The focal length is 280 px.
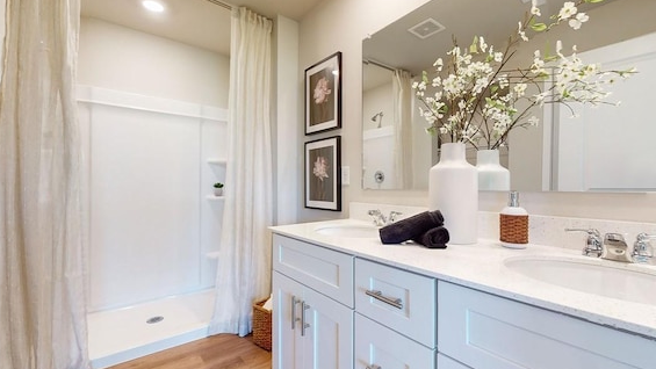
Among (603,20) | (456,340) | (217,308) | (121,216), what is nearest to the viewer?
(456,340)

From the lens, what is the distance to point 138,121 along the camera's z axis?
95.2 inches

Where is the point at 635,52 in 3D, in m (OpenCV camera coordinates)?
(0.89, -0.38, 0.76)

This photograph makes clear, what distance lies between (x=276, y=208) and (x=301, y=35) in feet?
4.42

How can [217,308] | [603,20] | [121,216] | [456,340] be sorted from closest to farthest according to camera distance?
[456,340] → [603,20] → [217,308] → [121,216]

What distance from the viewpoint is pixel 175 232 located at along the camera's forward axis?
8.63 feet

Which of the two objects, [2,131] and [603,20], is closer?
[603,20]

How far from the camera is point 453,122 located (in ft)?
3.67

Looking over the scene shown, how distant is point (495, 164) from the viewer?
107 centimetres

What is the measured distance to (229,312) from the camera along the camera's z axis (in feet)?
6.59

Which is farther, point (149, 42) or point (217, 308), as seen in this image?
point (149, 42)

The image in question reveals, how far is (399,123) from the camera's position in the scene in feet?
4.75

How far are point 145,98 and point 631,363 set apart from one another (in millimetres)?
3010

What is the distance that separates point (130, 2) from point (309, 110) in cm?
147

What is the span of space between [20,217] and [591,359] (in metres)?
2.01

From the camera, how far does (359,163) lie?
167cm

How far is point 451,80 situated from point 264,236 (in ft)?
5.13

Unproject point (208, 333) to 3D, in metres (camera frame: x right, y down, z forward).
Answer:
(-0.81, 1.02, 1.99)

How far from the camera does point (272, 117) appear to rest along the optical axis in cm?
214

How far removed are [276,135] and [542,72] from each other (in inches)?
64.3

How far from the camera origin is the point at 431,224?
958mm

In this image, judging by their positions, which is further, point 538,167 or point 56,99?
point 56,99

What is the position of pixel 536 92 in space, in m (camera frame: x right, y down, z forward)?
(0.74, -0.33, 0.95)
